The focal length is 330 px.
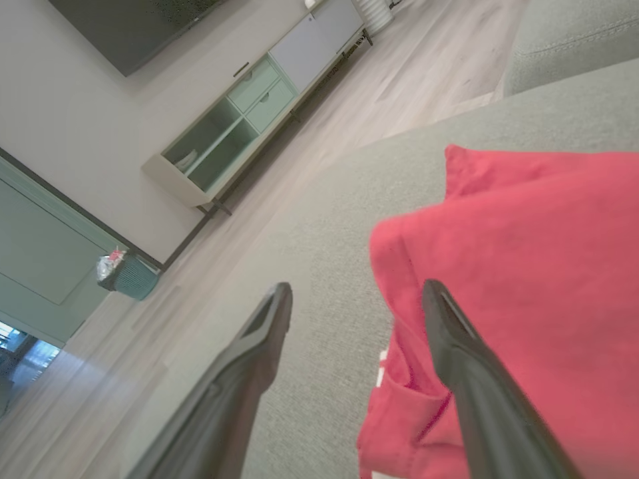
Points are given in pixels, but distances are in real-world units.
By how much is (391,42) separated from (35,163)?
7.593 ft

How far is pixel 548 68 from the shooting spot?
36.8cm

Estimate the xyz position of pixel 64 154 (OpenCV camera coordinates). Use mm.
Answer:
(-1329, -441, 1853)

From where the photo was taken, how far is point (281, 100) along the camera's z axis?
7.470ft

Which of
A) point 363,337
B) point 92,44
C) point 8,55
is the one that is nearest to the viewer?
point 363,337

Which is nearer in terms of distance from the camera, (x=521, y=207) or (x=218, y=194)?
(x=521, y=207)

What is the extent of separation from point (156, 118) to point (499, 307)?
2359 millimetres

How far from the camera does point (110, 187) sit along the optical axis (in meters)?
1.968

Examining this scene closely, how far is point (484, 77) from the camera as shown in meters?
1.149

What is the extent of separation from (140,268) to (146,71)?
3.809ft

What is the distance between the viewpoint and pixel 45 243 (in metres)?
2.193

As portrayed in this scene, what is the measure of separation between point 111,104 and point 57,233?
0.913 m

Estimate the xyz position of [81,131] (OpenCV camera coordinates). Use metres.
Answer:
(-1.266, -0.574, 1.892)

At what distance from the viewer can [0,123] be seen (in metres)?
1.702

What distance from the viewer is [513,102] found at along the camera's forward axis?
273mm

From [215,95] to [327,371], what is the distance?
96.33 inches

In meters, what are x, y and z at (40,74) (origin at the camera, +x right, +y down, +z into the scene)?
(-1.406, -0.834, 1.793)

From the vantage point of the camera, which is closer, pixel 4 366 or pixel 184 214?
pixel 184 214

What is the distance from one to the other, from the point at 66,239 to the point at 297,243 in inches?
97.89

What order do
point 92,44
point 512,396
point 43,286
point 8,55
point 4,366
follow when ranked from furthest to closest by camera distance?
point 4,366 > point 43,286 > point 92,44 > point 8,55 > point 512,396

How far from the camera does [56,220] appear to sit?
7.238 feet

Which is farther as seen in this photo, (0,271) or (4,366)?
(4,366)

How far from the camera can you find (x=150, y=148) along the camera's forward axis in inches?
82.08
